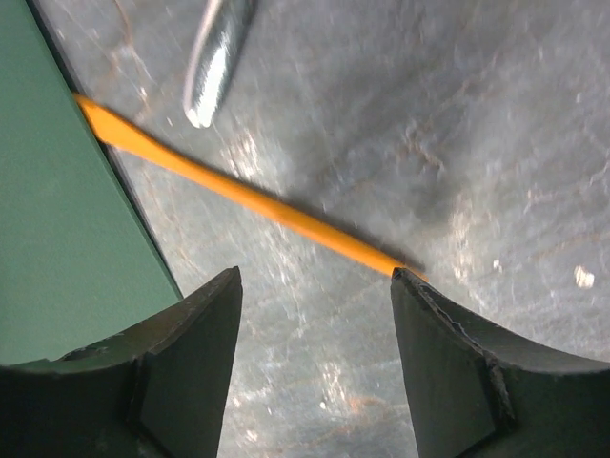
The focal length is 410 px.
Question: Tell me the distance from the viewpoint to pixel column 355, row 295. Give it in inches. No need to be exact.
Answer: roughly 7 inches

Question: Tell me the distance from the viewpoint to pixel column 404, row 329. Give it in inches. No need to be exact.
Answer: roughly 5 inches

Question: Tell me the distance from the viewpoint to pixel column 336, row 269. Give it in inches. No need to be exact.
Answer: roughly 7 inches

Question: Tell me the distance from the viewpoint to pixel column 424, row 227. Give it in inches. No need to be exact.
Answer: roughly 7 inches

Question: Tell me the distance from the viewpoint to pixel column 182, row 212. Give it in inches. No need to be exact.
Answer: roughly 7 inches

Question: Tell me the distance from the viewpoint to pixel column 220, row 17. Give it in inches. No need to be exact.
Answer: roughly 6 inches

